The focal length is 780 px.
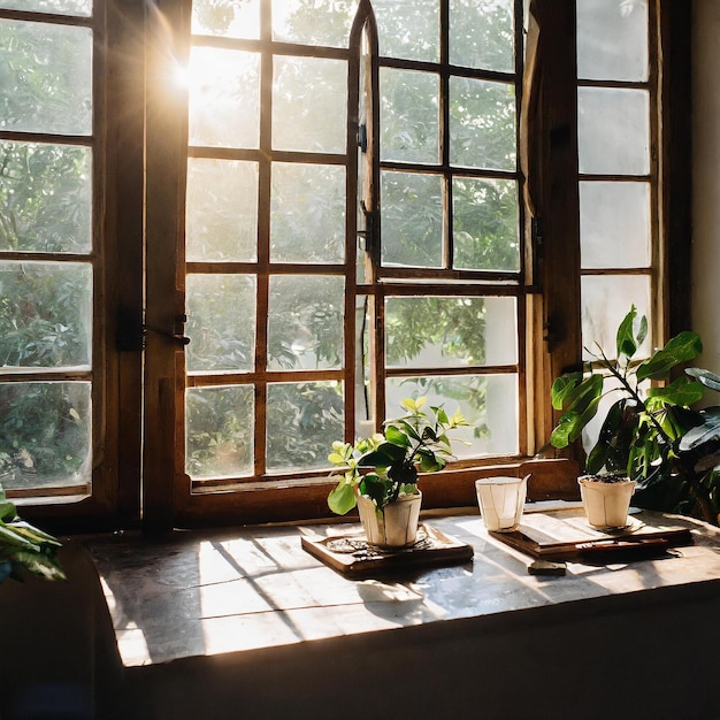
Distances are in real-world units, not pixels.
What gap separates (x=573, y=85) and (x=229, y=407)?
1.47 m

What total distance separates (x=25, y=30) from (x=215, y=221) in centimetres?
65

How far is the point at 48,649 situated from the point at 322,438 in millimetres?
874

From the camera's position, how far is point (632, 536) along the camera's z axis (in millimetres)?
1917

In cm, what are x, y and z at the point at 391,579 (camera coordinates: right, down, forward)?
(7, 48, 168)

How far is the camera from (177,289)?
2037 mm

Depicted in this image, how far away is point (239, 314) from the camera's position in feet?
7.02

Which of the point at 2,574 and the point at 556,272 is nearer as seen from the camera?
the point at 2,574

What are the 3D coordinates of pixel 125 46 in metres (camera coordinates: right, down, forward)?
(-0.60, -0.80, 1.99)

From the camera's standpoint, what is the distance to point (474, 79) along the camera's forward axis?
238 cm

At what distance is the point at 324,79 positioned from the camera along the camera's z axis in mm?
2209

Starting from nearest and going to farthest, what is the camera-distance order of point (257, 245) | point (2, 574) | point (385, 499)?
point (2, 574)
point (385, 499)
point (257, 245)

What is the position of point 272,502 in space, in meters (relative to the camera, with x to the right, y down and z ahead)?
(-0.24, 0.39, 2.12)

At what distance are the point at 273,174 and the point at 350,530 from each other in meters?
1.00

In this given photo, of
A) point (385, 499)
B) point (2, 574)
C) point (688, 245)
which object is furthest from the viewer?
point (688, 245)

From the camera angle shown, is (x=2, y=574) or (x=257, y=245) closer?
(x=2, y=574)

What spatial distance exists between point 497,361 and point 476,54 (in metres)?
0.95

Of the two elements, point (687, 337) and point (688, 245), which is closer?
point (687, 337)

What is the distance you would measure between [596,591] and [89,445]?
1.27 metres

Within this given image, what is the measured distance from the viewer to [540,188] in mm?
2426

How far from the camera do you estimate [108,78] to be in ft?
6.48

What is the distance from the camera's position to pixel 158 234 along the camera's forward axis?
2.00 m

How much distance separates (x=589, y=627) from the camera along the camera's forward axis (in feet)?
5.36
